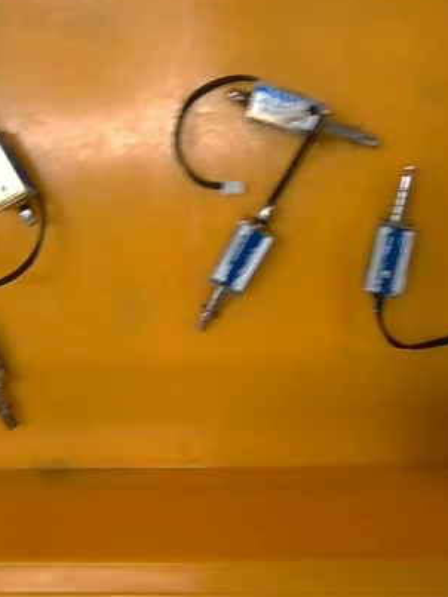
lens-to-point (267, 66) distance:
23.9 centimeters
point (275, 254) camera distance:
25.4 centimeters
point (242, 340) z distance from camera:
26.4 centimeters
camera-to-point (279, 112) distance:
22.8 centimeters
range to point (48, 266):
26.4 centimeters
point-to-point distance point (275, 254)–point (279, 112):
5.8 centimeters
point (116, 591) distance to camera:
22.3 centimeters
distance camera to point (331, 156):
24.4 centimeters
